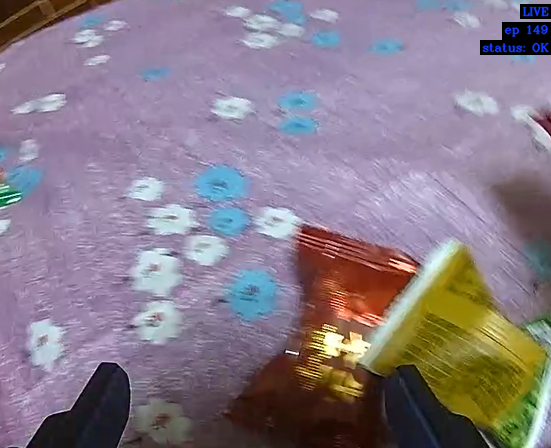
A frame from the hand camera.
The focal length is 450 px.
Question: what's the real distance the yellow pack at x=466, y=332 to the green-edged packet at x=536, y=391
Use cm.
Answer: 3.1 cm.

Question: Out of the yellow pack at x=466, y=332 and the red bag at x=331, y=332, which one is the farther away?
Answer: The red bag.

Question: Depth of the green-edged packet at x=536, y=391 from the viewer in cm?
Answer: 11.5 cm.

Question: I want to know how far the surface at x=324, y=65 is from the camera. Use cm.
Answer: 29.1 cm.

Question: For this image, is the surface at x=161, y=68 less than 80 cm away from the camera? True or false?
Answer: True.

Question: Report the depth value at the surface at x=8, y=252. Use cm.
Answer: 23.2 cm.

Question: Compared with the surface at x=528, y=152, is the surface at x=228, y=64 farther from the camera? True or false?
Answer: True.

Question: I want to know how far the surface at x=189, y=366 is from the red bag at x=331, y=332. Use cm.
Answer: 5.8 cm.

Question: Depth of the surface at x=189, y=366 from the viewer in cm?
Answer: 16.5 cm.

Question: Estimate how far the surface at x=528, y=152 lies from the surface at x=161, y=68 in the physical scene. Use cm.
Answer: 26.9 cm.

